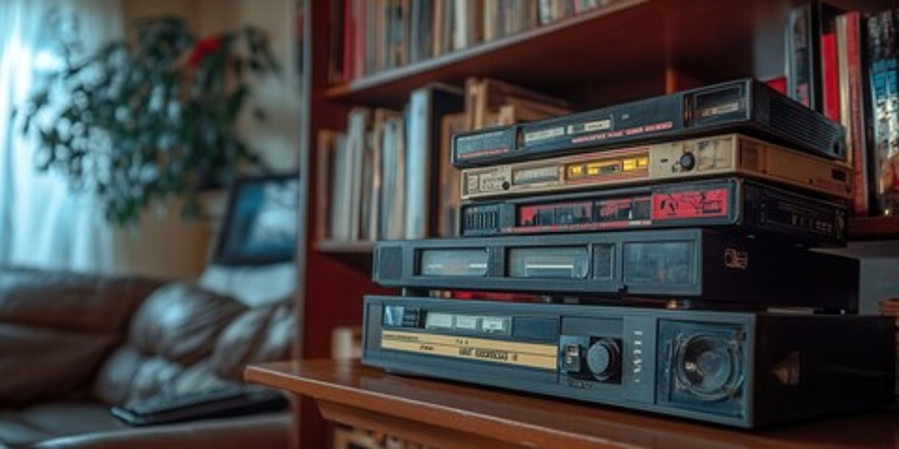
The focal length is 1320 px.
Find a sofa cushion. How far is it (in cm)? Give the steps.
Pixel: (167, 345)
Edges: (103, 401), (227, 296)
Size in pixels = sqrt((227 - 103)^2 + (401 - 296)^2) = 162 px
Real size ≈ 39.4 cm
Distance from the camera = focal length * real size / size in pixels = 1320 * 39.4 / 162 = 321.0 cm
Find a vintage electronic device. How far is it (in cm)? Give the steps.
Pixel: (628, 266)
Edges: (377, 259), (856, 277)
Size in pixels = sqrt((856 - 377)^2 + (277 - 259)^2) = 479 px
Real size ≈ 56.5 cm
Distance from the camera = focal length * real size / size in pixels = 1320 * 56.5 / 479 = 155.7 cm
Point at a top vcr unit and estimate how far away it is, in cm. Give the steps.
Pixel: (658, 124)
Edges: (456, 143), (838, 124)
Size in pixels = sqrt((838 - 456)^2 + (143 - 124)^2) = 382 px
Real size ≈ 44.4 cm
Distance from the camera = focal length * real size / size in pixels = 1320 * 44.4 / 382 = 153.4 cm
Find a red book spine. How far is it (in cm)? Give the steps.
Pixel: (856, 113)
Edges: (853, 12), (860, 216)
Size in pixels = sqrt((860 - 853)^2 + (216 - 12)^2) = 204 px
Real size ≈ 25.6 cm
Distance from the camera = focal length * real size / size in pixels = 1320 * 25.6 / 204 = 165.6 cm
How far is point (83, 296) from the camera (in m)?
3.460
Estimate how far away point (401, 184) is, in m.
2.117
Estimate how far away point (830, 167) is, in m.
1.583
